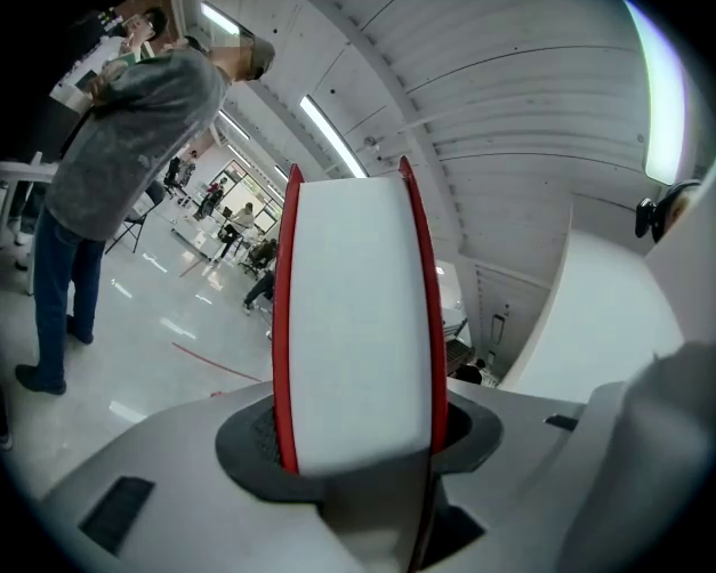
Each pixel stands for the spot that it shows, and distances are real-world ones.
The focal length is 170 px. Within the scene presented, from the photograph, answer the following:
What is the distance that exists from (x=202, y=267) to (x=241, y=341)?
5.549ft

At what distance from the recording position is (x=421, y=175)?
1804mm

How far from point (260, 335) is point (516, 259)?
355.5cm

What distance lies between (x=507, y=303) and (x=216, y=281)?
15.893ft

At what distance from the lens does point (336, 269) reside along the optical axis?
74 mm

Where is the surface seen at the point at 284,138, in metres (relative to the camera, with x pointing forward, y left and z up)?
(2.810, 1.509, 3.073)

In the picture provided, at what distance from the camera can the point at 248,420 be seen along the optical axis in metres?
0.053

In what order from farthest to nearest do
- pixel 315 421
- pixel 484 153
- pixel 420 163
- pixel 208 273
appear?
pixel 208 273 → pixel 420 163 → pixel 484 153 → pixel 315 421

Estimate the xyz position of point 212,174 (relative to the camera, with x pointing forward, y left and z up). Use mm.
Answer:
(3803, 4376, 3431)

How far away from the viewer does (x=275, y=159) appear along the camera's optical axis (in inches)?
137.25

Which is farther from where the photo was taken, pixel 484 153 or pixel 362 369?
pixel 484 153

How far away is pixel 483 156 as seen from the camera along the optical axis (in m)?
1.126

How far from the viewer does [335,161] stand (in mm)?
2715

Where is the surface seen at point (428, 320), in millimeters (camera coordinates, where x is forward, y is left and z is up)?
(70, -30, -14)

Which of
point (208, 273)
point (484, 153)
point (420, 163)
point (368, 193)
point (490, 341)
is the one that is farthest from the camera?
point (490, 341)

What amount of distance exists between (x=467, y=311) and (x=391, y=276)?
3797 millimetres

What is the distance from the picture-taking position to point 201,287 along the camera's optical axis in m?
1.972

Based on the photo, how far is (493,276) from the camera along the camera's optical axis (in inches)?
85.81

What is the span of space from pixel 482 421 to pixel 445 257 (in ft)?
8.829

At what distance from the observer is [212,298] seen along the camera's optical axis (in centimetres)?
203.0

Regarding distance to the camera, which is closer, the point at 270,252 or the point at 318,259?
the point at 318,259

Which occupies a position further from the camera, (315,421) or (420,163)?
(420,163)

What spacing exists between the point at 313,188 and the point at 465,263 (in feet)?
8.815
